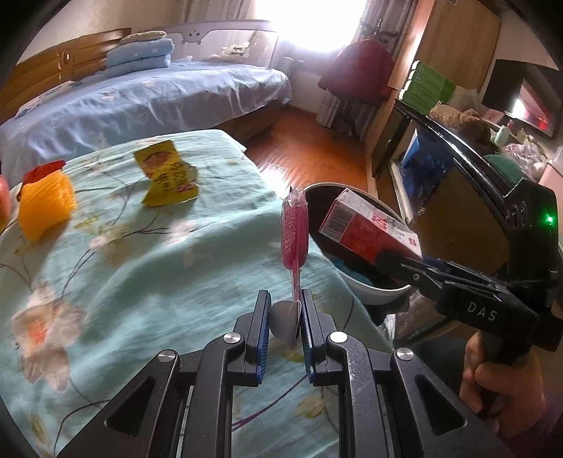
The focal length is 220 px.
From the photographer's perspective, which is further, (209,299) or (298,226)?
(209,299)

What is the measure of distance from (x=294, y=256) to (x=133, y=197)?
7.28 inches

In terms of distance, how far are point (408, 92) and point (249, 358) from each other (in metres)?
1.432

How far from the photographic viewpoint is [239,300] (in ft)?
0.480

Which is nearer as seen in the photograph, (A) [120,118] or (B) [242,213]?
(B) [242,213]

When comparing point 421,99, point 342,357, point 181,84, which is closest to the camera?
point 342,357

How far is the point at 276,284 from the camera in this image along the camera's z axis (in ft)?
0.535

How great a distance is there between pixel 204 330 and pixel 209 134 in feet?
0.979

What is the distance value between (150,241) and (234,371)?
0.141 metres

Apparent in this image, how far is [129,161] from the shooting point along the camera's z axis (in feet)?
0.723

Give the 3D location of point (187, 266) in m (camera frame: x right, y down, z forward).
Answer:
(-0.072, 0.020, 0.149)

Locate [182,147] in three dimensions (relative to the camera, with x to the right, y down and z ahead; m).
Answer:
(-0.146, -0.128, 0.264)

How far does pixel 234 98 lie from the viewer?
73.6cm

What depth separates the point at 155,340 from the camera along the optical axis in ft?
0.363

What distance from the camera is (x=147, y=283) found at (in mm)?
132

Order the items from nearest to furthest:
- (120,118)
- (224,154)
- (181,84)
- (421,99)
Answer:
1. (224,154)
2. (120,118)
3. (181,84)
4. (421,99)

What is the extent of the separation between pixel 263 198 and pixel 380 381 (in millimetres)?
199

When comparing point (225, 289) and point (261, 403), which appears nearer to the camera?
point (261, 403)

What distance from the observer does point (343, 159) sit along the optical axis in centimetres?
157.3

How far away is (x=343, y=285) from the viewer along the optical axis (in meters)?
0.178

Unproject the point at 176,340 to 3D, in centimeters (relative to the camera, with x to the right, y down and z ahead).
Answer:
(-6.9, 6.4, 11.5)

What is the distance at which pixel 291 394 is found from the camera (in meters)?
0.109

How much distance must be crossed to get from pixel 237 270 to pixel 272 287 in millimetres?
29
